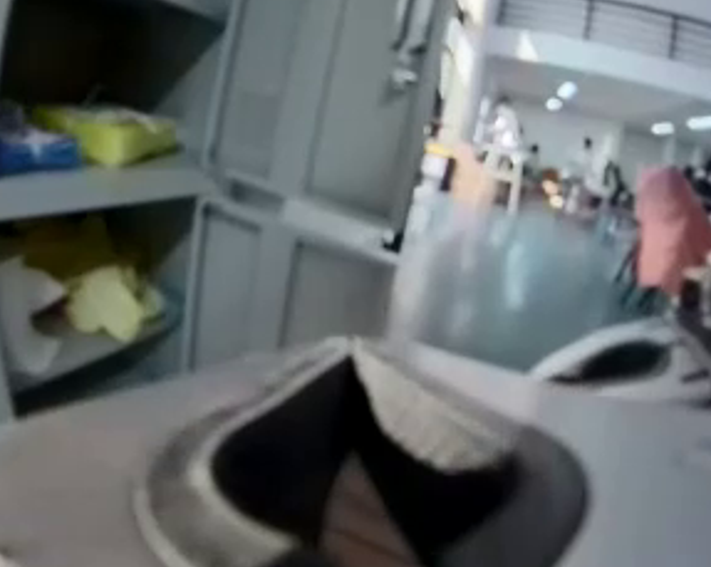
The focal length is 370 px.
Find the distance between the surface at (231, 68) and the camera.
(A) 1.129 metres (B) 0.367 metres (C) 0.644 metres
B
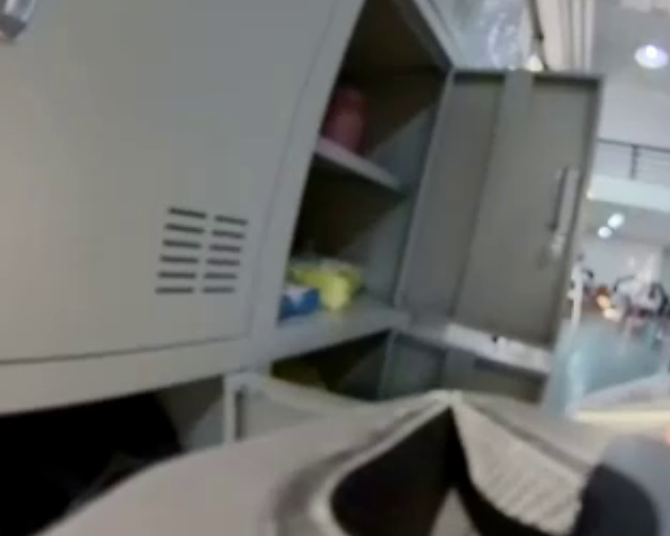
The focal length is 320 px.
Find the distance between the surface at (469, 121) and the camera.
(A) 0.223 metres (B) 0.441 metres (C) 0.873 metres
B
